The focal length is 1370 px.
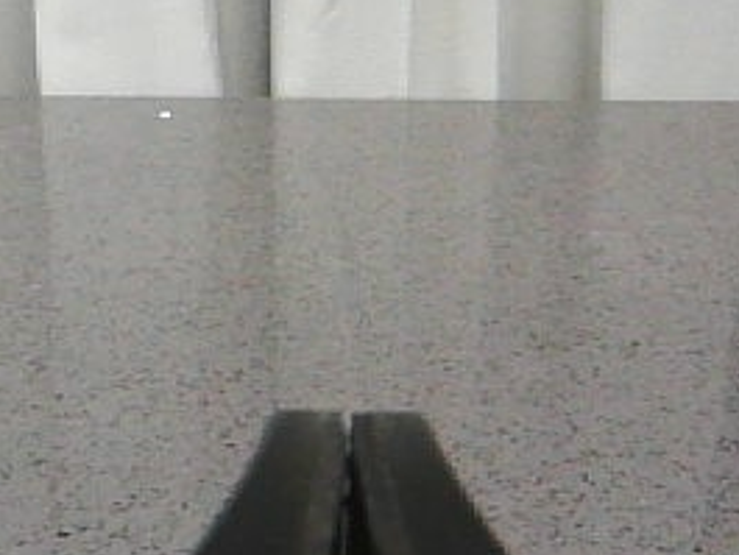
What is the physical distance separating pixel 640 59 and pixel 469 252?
0.247 m

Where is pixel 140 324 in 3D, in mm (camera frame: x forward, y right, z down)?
(479, -80, 16)

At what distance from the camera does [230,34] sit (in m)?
0.750

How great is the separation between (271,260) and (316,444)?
430 mm

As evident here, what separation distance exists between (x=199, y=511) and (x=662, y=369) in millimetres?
166

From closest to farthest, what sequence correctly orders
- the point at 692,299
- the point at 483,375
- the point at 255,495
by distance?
the point at 255,495 → the point at 483,375 → the point at 692,299

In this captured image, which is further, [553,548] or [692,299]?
[692,299]

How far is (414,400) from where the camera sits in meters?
0.431

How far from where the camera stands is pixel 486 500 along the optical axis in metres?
0.379

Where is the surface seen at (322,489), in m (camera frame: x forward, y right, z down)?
(0.099, -0.003, 0.015)

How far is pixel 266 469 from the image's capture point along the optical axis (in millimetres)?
101

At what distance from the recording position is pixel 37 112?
28.22 inches

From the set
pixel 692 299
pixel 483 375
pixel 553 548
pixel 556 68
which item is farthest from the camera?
pixel 556 68

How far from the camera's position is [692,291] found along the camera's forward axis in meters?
0.512

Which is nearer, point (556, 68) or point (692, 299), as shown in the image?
point (692, 299)

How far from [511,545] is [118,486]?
0.356 ft

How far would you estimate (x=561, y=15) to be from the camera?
747 mm

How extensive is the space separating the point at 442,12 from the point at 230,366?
0.342 metres

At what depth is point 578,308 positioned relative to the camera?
1.631 ft

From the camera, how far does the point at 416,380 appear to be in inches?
17.46

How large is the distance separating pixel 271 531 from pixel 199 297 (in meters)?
0.415

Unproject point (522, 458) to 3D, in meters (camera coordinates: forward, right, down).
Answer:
(0.400, 0.044, 0.052)
